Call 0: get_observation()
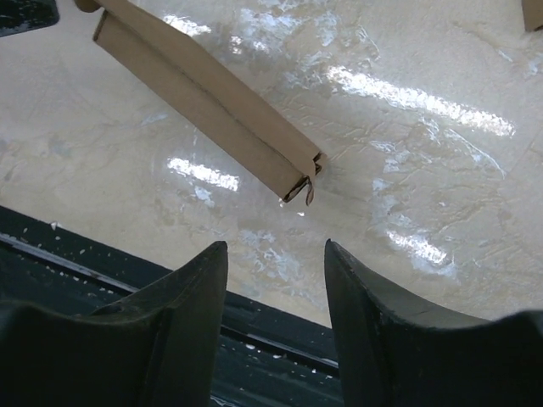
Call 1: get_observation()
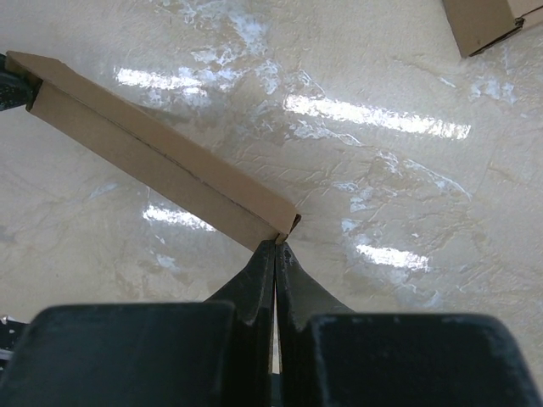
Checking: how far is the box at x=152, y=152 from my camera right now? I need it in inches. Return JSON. {"result_in": 5.8}
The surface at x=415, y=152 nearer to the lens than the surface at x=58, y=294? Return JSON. {"result": true}
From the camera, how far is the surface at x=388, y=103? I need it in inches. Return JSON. {"result_in": 8.5}
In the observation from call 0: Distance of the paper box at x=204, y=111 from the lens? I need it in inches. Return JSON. {"result_in": 6.5}
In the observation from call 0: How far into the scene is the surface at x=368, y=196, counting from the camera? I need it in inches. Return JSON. {"result_in": 9.6}
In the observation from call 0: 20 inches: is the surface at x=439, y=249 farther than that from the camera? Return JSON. {"result": false}
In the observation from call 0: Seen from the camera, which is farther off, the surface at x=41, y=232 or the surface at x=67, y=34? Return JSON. {"result": "surface at x=41, y=232"}
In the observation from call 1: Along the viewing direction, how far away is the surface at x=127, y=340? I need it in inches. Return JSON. {"result_in": 1.3}
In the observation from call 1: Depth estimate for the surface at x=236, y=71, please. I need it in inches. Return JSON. {"result_in": 8.7}
